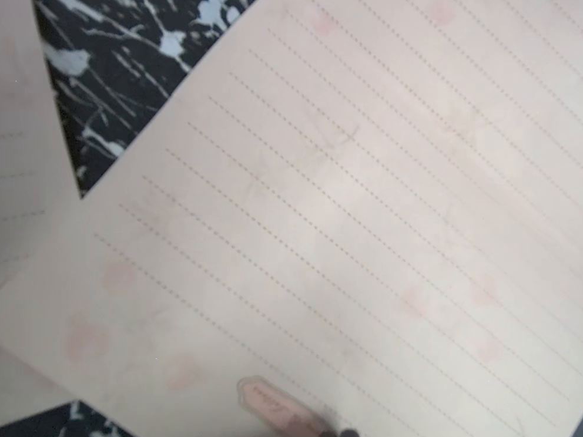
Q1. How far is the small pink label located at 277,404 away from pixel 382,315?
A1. ~1.3in

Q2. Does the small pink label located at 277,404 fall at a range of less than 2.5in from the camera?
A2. no

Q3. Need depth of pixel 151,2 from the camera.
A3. ~4.1in

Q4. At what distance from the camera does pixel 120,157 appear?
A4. ~3.9in

